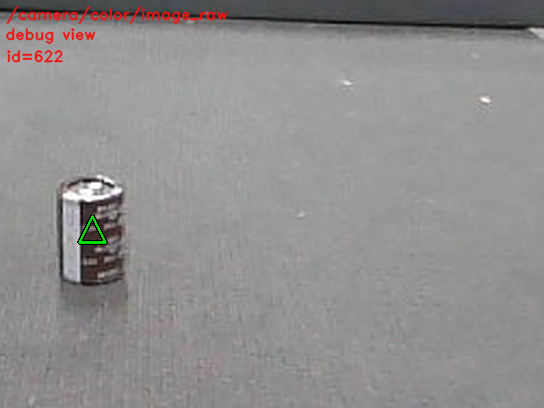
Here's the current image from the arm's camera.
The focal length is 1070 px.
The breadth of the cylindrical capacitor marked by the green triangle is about 2.9 centimetres.
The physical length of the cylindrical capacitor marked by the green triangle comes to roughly 4.8 centimetres.
